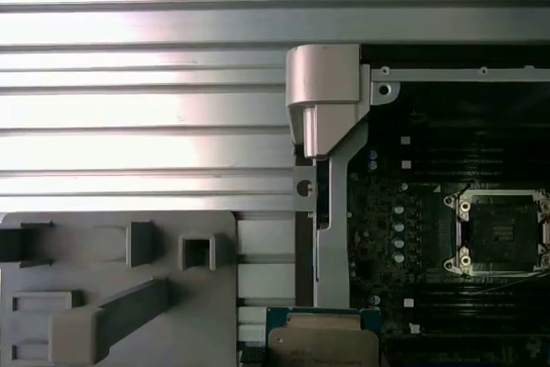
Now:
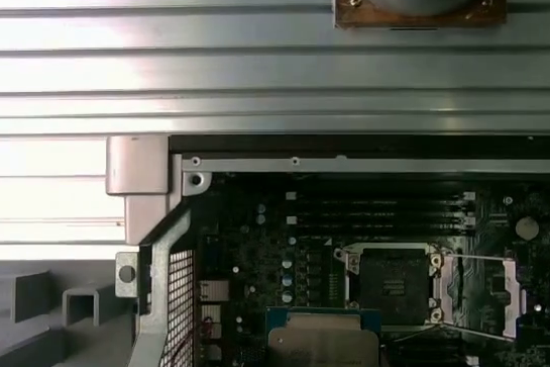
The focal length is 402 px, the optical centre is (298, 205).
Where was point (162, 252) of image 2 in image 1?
[340, 166]
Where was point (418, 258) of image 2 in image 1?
[526, 205]
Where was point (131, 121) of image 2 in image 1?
[233, 73]
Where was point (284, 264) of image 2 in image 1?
[396, 210]
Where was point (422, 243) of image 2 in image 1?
[530, 190]
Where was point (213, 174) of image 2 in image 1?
[401, 84]
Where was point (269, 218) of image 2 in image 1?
[380, 165]
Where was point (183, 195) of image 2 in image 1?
[371, 105]
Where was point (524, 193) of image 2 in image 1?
out of view
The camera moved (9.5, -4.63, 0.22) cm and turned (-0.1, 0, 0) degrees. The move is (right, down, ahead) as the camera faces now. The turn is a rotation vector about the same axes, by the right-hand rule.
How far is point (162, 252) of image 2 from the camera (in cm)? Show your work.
In image 1: (340, 166)
Lens distortion: small
Without the rotation = (340, 166) rotated by (0.1, 0, 0) degrees = (340, 165)
Disparity in x = 340 - 162 = 178 px
Pixels from centre = 340 - 298 = 42 px
Depth = (focal length * move right - pixels from centre * move ahead) / disparity = (402 * 9.5 - 42 * 0.22) / 178 = (3819 - 9.24) / 178 = 3809.76 / 178 = 21.4 cm
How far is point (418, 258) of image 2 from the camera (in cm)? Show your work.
In image 1: (526, 205)
Lens distortion: small
Without the rotation = (526, 205) rotated by (0.1, 0, 0) degrees = (526, 204)
Disparity in x = 526 - 418 = 108 px
Pixels from centre = 526 - 298 = 228 px
Depth = (focal length * move right - pixels from centre * move ahead) / disparity = (402 * 9.5 - 228 * 0.22) / 108 = (3819 - 50.16) / 108 = 3768.84 / 108 = 34.9 cm
